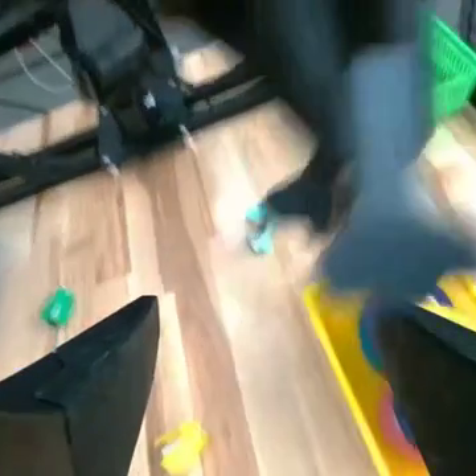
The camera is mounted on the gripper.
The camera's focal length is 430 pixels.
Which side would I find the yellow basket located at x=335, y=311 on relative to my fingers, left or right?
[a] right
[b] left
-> a
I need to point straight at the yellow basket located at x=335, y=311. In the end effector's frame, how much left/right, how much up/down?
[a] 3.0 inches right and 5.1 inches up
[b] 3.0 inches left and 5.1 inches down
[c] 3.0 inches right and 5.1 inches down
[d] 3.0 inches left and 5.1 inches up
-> c
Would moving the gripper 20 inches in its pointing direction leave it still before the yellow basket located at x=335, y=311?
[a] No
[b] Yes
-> a
